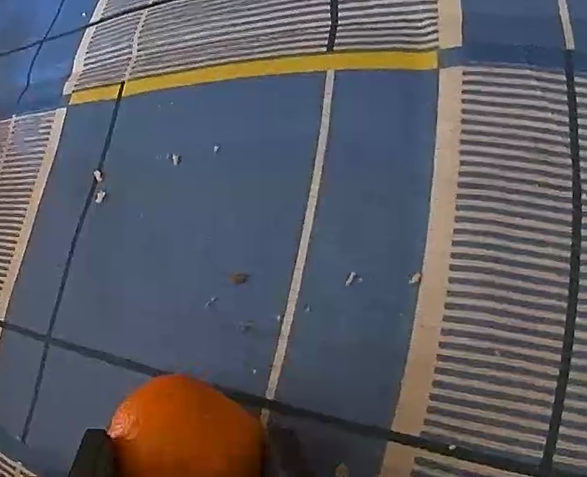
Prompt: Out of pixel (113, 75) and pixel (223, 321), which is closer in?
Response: pixel (223, 321)

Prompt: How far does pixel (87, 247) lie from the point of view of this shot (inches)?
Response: ~7.3 inches

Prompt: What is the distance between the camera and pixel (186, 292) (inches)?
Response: ~6.3 inches

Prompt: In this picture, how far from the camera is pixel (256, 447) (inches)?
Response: ~4.5 inches

